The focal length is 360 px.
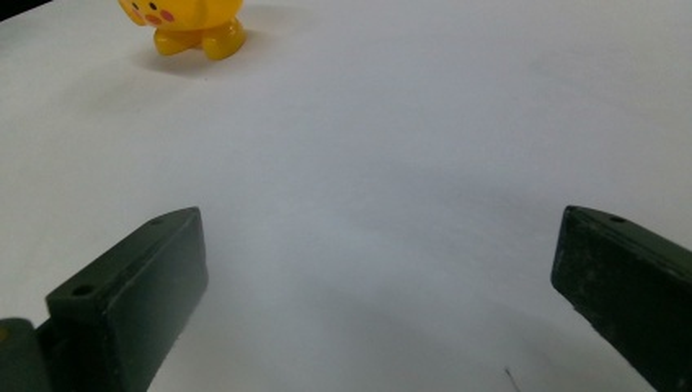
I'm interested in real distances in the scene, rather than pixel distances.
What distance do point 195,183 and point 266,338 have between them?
9.7cm

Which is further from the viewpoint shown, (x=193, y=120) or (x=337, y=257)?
(x=193, y=120)

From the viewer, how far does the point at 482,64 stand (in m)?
0.20

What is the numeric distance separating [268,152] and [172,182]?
5.3 cm

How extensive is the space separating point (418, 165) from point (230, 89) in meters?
0.15

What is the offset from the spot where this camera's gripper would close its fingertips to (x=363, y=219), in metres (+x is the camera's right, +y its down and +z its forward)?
(-0.001, 0.003, 0.036)

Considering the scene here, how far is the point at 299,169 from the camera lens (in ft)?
0.58

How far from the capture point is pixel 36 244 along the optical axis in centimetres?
17.6

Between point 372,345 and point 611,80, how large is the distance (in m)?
0.17

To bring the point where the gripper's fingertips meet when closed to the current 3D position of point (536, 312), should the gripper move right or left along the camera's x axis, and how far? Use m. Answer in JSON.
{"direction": "right", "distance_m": 0.051}

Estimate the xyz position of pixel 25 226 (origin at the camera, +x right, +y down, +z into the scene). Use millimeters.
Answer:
(-170, 16, 187)

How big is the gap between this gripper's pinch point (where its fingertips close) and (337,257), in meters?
0.03

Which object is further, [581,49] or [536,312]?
[581,49]

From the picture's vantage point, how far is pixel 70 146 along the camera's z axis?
23.3 centimetres

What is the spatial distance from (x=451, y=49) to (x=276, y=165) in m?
0.13

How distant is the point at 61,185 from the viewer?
0.21 metres

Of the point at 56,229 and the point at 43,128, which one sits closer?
the point at 56,229

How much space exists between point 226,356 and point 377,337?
5.3 cm

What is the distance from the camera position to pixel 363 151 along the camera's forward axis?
6.92 inches

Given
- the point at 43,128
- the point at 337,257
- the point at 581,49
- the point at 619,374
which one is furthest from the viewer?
the point at 43,128

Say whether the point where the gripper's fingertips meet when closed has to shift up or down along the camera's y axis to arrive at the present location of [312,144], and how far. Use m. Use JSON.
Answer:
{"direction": "up", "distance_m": 0.033}

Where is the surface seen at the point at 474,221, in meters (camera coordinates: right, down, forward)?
(0.050, 0.010, 0.138)

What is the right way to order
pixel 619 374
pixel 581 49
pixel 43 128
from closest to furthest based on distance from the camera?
pixel 619 374, pixel 581 49, pixel 43 128

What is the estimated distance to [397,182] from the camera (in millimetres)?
158

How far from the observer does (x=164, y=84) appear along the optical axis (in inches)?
10.48

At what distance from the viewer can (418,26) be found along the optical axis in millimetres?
249

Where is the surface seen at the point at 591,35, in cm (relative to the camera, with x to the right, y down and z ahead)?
(14.3, -9.3, 20.4)
